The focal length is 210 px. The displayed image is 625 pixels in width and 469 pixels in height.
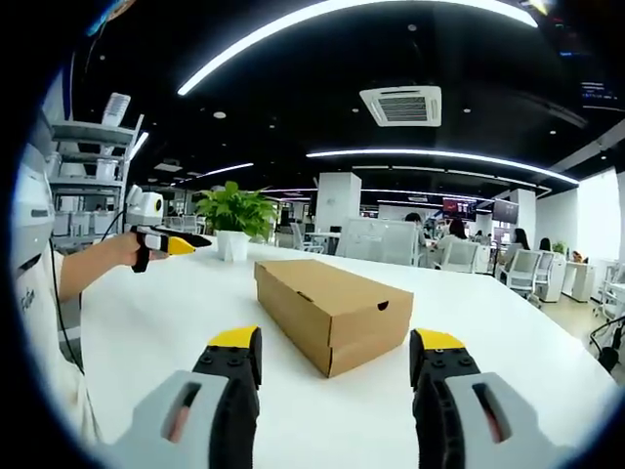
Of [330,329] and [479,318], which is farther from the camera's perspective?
[479,318]

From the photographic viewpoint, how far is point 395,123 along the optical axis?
2498 mm

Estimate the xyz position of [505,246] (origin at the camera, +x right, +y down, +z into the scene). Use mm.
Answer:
(2989, 145, 2519)

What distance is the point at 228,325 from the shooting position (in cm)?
31.0

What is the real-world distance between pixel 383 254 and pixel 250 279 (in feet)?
2.566

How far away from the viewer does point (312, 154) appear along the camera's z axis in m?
4.374

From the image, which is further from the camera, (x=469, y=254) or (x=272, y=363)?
(x=469, y=254)

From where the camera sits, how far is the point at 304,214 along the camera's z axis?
206.94 inches

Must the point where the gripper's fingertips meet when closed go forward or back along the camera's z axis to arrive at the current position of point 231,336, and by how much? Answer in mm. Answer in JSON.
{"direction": "back", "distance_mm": 36}

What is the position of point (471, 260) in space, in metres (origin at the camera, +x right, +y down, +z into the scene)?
(1.771, 0.276, 2.103)

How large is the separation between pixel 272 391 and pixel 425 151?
4.245 meters

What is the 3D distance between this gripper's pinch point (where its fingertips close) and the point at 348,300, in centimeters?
13.3

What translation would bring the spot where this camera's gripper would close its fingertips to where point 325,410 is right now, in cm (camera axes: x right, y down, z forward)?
(-1.4, 12.5, 3.1)

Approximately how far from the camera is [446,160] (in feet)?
12.719

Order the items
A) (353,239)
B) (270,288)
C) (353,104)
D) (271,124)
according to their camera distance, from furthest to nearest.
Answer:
1. (271,124)
2. (353,104)
3. (353,239)
4. (270,288)

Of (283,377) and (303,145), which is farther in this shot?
(303,145)

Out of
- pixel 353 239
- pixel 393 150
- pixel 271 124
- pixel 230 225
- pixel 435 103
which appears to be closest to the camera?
pixel 230 225

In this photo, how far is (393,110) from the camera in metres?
2.183

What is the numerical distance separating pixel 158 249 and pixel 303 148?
427.3 centimetres

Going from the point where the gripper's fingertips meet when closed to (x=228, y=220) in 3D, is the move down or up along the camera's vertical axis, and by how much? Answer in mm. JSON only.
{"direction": "up", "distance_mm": 126}

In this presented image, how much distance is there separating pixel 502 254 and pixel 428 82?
292.6cm

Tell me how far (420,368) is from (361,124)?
3481 mm

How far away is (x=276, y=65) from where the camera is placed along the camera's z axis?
64.88 inches

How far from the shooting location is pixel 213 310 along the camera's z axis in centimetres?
35.7

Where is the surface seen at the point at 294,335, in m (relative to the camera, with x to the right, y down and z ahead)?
(-0.052, 0.148, 0.285)

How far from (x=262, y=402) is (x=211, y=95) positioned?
10.812ft

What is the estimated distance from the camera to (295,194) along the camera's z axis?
17.387ft
